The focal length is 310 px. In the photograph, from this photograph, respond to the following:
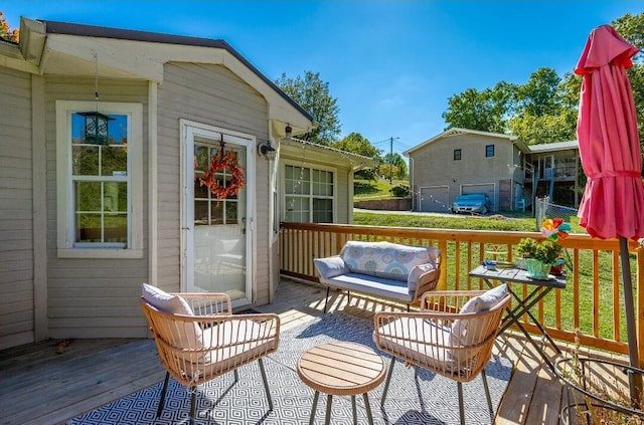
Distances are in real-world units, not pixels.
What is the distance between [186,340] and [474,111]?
35888 mm

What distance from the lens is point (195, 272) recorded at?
151 inches

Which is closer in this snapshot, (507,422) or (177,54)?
(507,422)

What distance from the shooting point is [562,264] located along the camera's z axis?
9.54 ft

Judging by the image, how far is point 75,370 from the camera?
8.96 ft

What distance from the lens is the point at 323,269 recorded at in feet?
14.4

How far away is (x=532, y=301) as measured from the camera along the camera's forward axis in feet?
9.41

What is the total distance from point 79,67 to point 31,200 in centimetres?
148

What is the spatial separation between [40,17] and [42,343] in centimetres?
322

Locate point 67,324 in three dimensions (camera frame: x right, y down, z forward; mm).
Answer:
(-2769, 1217, 3363)

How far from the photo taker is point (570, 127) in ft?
82.2

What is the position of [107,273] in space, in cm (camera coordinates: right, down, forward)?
(-235, 67, 338)

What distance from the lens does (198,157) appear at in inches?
152

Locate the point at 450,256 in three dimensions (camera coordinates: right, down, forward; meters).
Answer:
(3.54, 1.22, 8.52)

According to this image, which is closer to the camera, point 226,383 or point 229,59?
point 226,383

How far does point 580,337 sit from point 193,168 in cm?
460

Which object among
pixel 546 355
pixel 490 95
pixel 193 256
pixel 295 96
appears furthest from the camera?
pixel 490 95

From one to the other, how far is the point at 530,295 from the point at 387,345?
1.69 m

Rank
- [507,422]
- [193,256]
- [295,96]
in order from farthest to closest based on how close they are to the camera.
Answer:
[295,96], [193,256], [507,422]

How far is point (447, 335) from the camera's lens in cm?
220

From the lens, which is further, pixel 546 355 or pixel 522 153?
pixel 522 153

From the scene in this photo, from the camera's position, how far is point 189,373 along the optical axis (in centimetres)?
186

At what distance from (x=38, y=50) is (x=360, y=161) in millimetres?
5823
